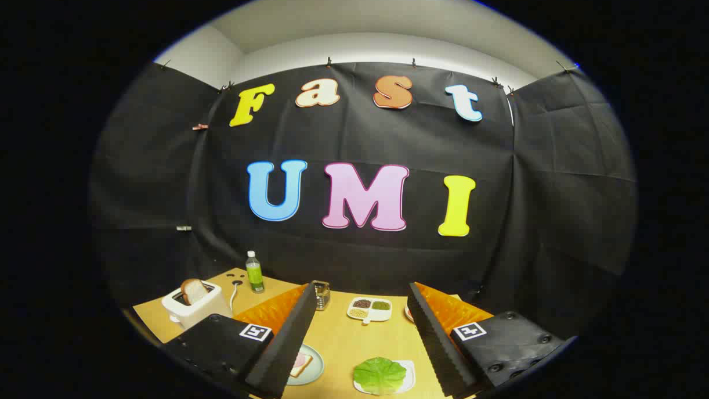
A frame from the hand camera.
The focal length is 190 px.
Q1. Is the green bottle located at (255, 272) less than 300 mm from the camera? True or false?
A1. False

Q2. between the spot at (504, 171) and the small metal holder located at (321, 294) which is further from camera
A2. The spot at (504, 171)

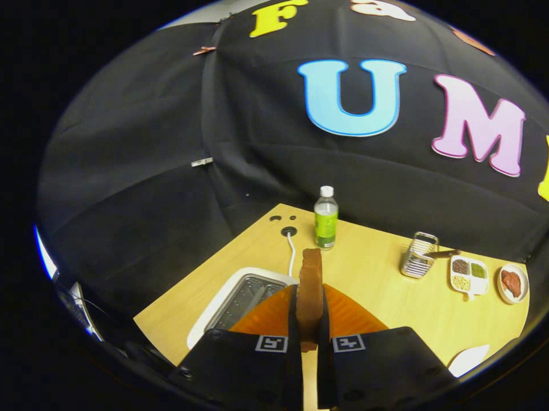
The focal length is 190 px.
Q3. Is the wooden table located at (374, 285) less than 200 mm from the camera? True or false?
A3. False

Q4. between the green-labelled bottle located at (326, 218) and the white toaster located at (237, 299) which is further from camera
A4. The green-labelled bottle

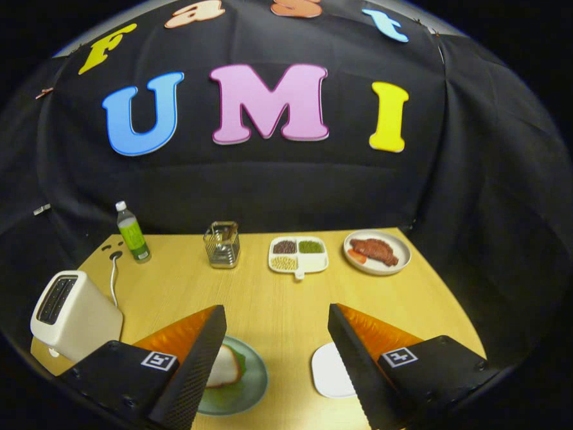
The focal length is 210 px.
Q5. Is the round white plate located at (378, 268) less than 700 mm from the camera? True or false?
A5. True

Q6. between the white tray located at (331, 373) and the spot at (246, 335) which is further from camera
A6. The spot at (246, 335)

